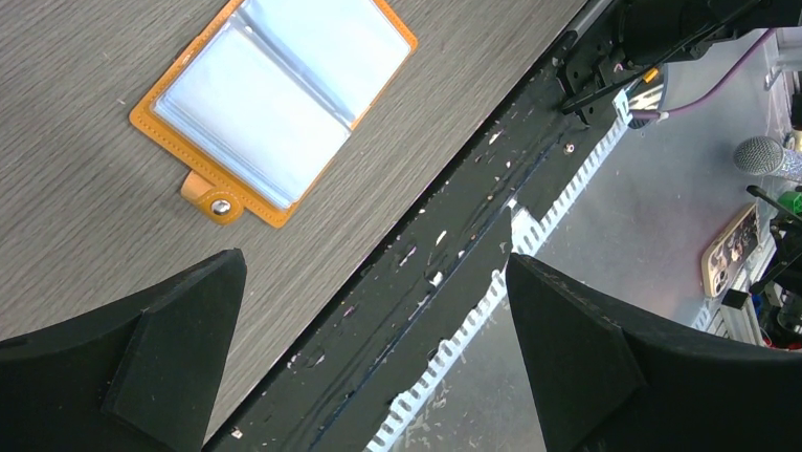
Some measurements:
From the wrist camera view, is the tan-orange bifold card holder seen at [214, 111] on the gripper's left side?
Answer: yes
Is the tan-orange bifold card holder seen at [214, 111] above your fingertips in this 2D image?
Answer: yes
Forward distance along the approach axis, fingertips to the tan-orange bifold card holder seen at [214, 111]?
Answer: 4.4 in
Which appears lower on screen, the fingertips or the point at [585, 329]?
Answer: the point at [585, 329]
